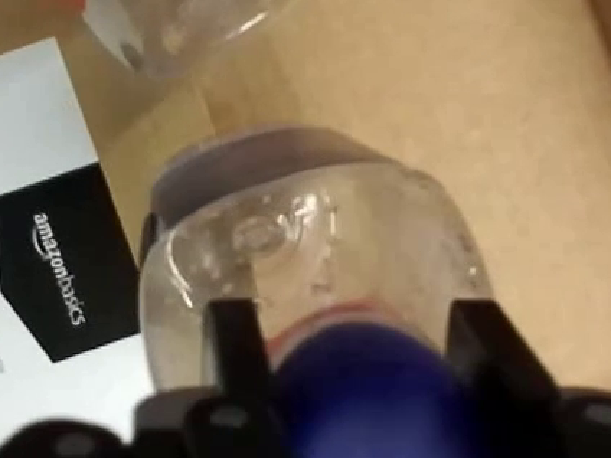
Operator: quick check: the bottle at pixel (337,331) or the surface at (499,81) closer to cam? Tell me briefly.
Robot: The bottle at pixel (337,331).
Operator: I need to know which is nearer the camera, the surface at (134,336) or the surface at (421,254). Tell me briefly.
Robot: The nearer one is the surface at (421,254).
Operator: If I'm looking through this camera, how far away is the surface at (290,285) (millimeters)? Tell me briefly.
Robot: 175 millimeters from the camera.
Operator: So which is further, the surface at (107,159) or the surface at (528,121)? Tell me briefly.
Robot: I think the surface at (528,121).
